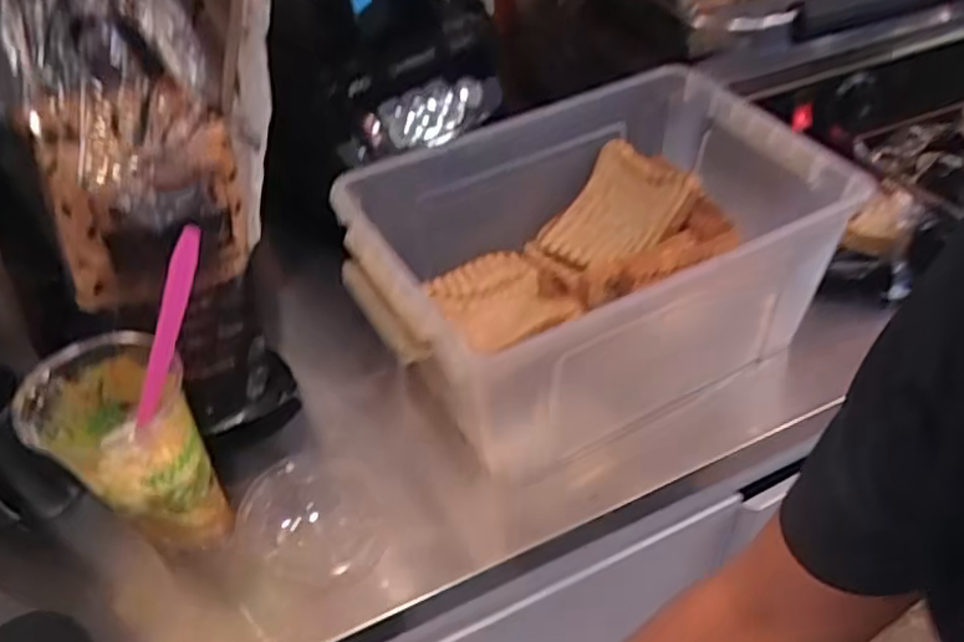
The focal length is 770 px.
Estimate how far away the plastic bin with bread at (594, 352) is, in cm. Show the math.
Endpoints: (432, 393), (866, 174)
True size ~ 36.1 cm
Size in the image = sqrt((866 - 432)**2 + (393 - 174)**2) = 486 px
Depth = focal length * true size / size in the image = 770 * 36.1 / 486 = 57.2 cm
